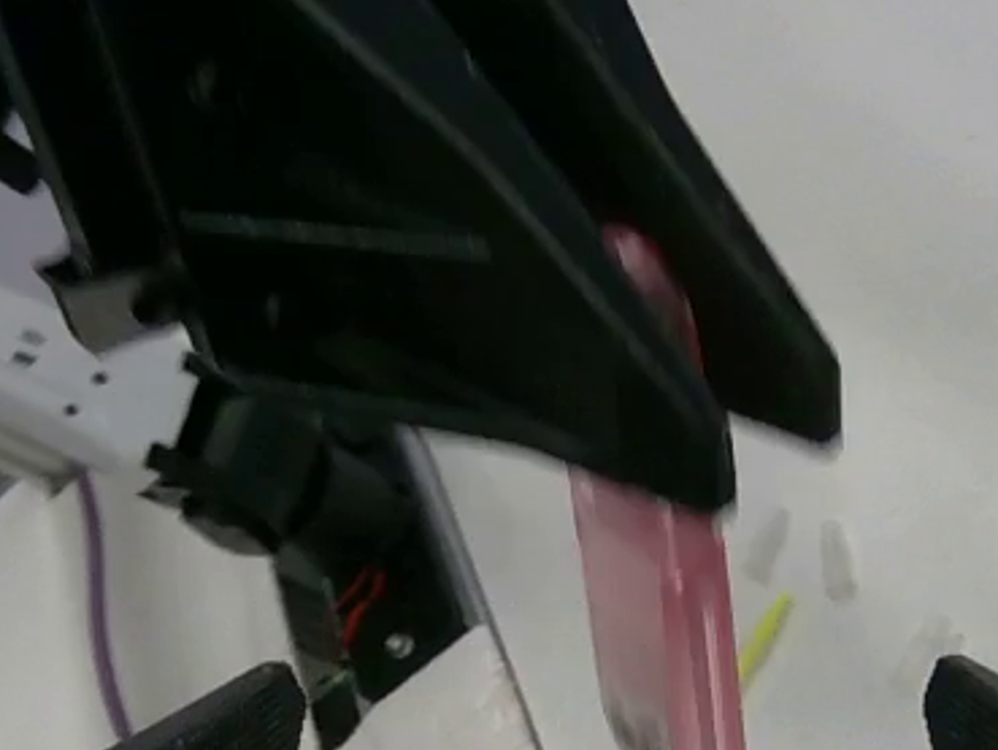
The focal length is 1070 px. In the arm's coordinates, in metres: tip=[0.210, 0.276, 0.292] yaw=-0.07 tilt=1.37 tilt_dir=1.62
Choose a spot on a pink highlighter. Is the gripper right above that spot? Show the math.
Pink highlighter: at (653, 561)
Where the gripper would land: (614, 659)
Gap right in the image ~ 0.015 m
Gap up in the image ~ 0.006 m
Image right, in the arm's axes = (cos(yaw), sin(yaw)) = (cos(-0.07), sin(-0.07)) = (0.998, -0.070)
Image up, in the arm's axes = (-sin(yaw), cos(yaw)) = (0.070, 0.998)
Move = gap right * image right + gap up * image up = 0.015 * (0.998, -0.070) + 0.006 * (0.070, 0.998) = (0.015, 0.005) m
New position = tip + move = (0.210, 0.276) + (0.015, 0.005) = (0.225, 0.281) m
Distance to move = sqrt(0.015**2 + 0.005**2) = 0.016 m
Lined up (within 0.02 m)? 0.016 < 0.02, so yes
